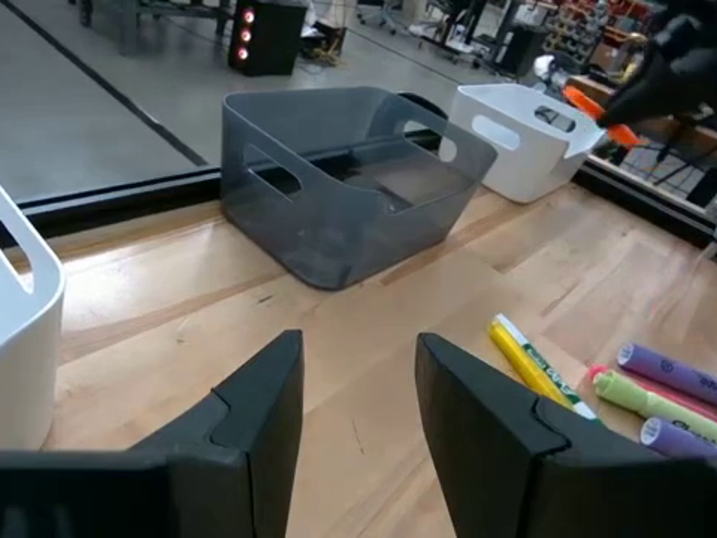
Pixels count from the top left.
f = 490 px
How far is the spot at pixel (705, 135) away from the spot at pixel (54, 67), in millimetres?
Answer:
3110 mm
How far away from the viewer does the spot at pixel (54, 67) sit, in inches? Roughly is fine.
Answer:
105 in
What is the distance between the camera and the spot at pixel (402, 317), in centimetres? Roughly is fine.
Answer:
33 cm
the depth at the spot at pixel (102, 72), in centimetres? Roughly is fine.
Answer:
281 cm
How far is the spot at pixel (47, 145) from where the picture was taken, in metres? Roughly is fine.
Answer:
2.00 m
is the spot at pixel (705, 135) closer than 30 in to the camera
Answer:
No
